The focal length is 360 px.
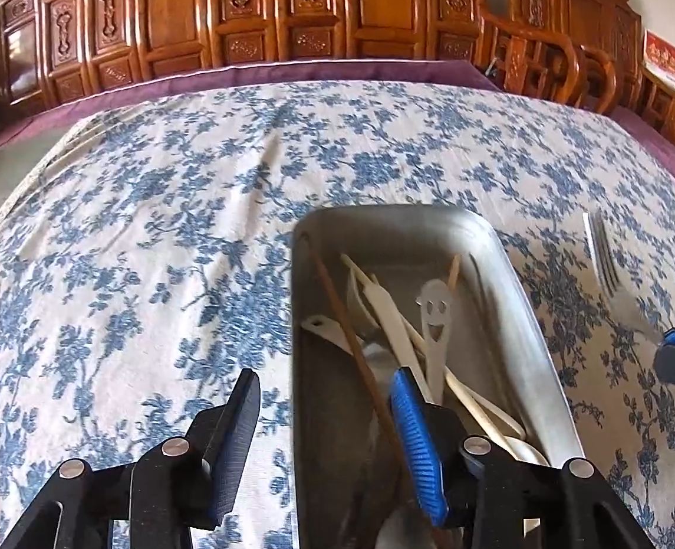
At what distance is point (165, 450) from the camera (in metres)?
0.070

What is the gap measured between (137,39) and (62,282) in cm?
114.6

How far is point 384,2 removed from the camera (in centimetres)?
92.5

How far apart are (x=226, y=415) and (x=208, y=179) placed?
0.295m

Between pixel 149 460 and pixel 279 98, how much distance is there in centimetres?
51.1

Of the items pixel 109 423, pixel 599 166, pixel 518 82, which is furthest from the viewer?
pixel 518 82

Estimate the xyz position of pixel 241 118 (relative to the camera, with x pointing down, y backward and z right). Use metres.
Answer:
(-0.205, -0.433, -0.124)

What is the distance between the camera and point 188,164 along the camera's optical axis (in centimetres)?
35.5

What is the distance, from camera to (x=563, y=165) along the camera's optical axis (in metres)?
0.383

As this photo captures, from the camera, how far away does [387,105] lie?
46.1 cm

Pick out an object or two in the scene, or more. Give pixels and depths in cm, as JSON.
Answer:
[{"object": "tray", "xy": [518, 295], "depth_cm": 17.4}]

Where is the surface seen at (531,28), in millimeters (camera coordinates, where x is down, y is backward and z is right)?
(-645, -686, 510)

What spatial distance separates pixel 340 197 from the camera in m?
0.311

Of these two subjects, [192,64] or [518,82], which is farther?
[192,64]

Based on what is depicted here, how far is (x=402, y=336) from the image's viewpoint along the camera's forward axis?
186mm

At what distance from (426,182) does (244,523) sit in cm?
31.0

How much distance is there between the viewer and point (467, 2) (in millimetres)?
915

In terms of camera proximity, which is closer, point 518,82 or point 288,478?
point 288,478
